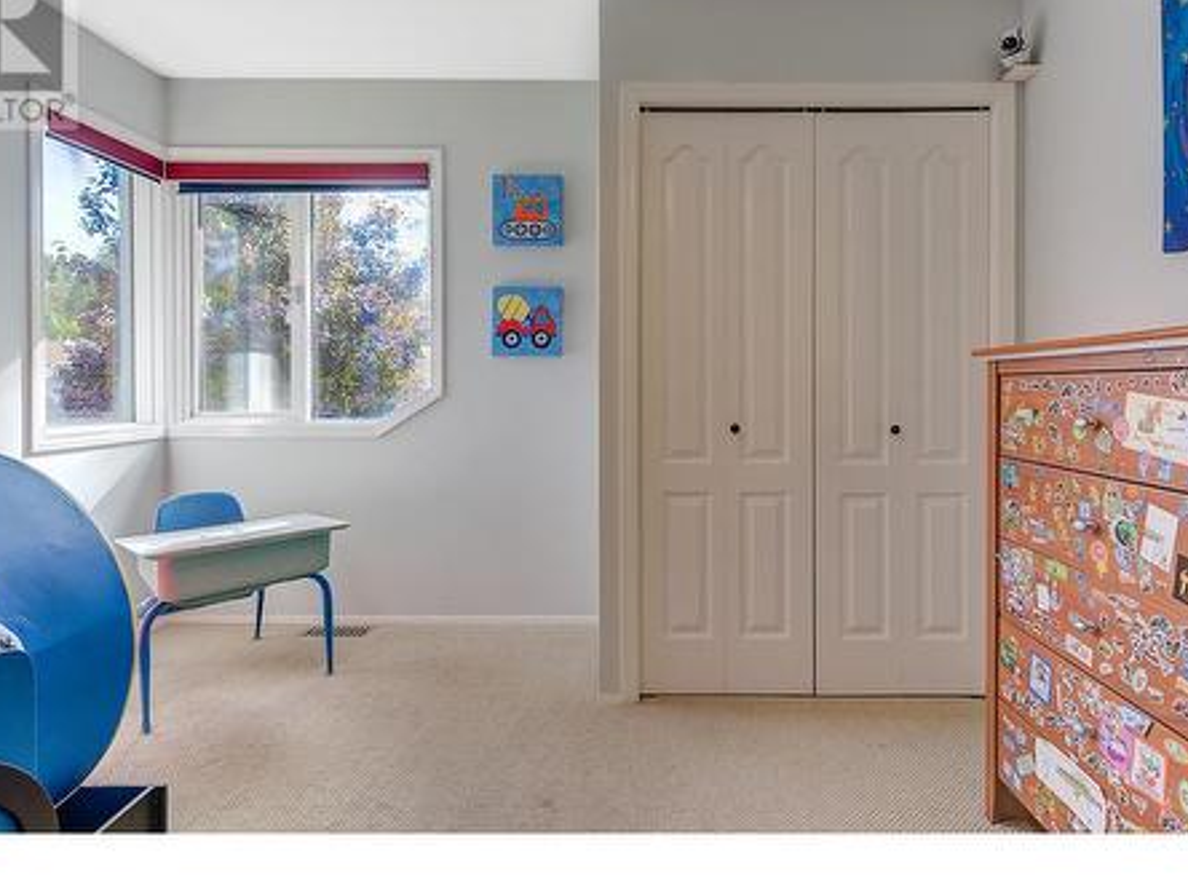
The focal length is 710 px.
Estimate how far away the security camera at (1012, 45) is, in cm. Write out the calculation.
Edge pixels: (1014, 27), (1014, 68)
Actual size ~ 13.7 cm
Size in the image = 68 - 27 = 41 px
Distance from the camera = focal length * actual size / size in the image = 710 * 13.7 / 41 = 237.2 cm
